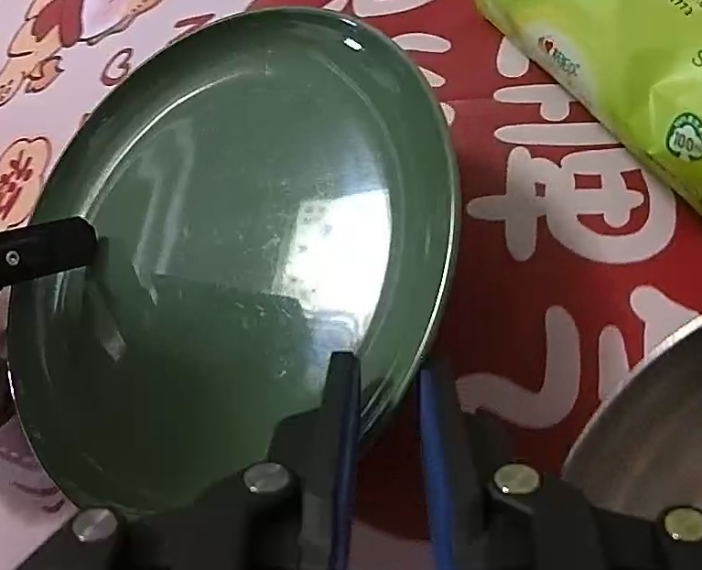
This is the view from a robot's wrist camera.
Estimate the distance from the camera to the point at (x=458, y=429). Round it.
Around 9 cm.
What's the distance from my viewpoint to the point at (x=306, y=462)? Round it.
Depth: 9 cm.
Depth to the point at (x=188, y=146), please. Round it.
It's 19 cm away.
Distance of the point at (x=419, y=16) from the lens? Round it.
Approximately 23 cm.
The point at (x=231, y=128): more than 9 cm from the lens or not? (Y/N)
Y
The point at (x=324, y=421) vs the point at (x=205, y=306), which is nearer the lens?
It's the point at (x=324, y=421).
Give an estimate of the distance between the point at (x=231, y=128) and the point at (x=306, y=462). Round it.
approx 13 cm
